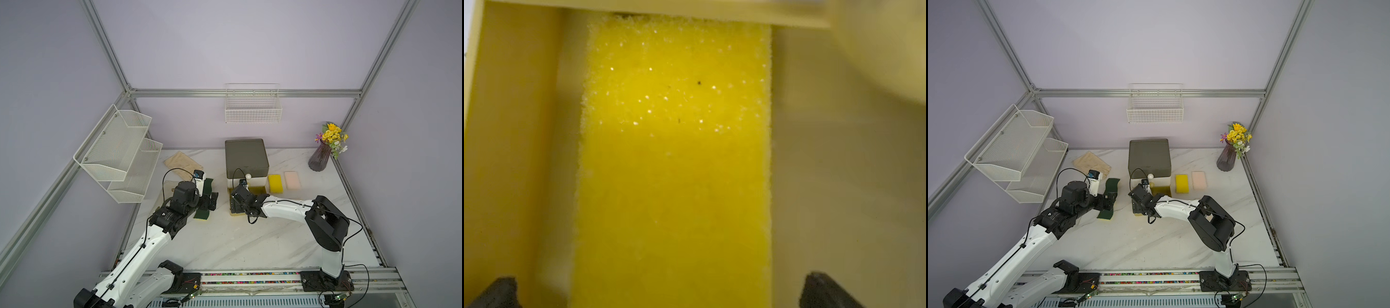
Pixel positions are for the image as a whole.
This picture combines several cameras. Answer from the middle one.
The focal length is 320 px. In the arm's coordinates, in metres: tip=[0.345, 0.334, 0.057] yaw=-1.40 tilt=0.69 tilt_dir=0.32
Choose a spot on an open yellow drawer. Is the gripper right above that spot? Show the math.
Open yellow drawer: pixel (497, 128)
Where the gripper would land: (663, 280)
Error right in the picture ≈ -0.052 m
Error up in the picture ≈ 0.046 m
Picture right, in the arm's axes = (cos(yaw), sin(yaw)) = (cos(-1.40), sin(-1.40)) = (0.170, -0.985)
Picture up, in the arm's axes = (-sin(yaw), cos(yaw)) = (0.985, 0.170)
Move = error right × picture right + error up × picture up = -0.052 × (0.170, -0.985) + 0.046 × (0.985, 0.170) = (0.036, 0.059) m
Target = tip + move = (0.345, 0.334) + (0.036, 0.059) = (0.381, 0.393) m
Length of the move = √(0.036² + 0.059²) = 0.069 m
Lined up (within 0.02 m)? 0.069 ≥ 0.02, so no
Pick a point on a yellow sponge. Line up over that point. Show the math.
Yellow sponge: pixel (676, 187)
Where the gripper would land: (663, 280)
Error right in the picture ≈ 0.004 m
Error up in the picture ≈ 0.029 m
Picture right, in the arm's axes = (cos(yaw), sin(yaw)) = (cos(-1.40), sin(-1.40)) = (0.170, -0.985)
Picture up, in the arm's axes = (-sin(yaw), cos(yaw)) = (0.985, 0.170)
Move = error right × picture right + error up × picture up = 0.004 × (0.170, -0.985) + 0.029 × (0.985, 0.170) = (0.029, 0.001) m
Target = tip + move = (0.345, 0.334) + (0.029, 0.001) = (0.374, 0.335) m
Length of the move = √(0.029² + 0.001²) = 0.029 m
Lined up before the move (within 0.02 m)? 0.029 ≥ 0.02, so no
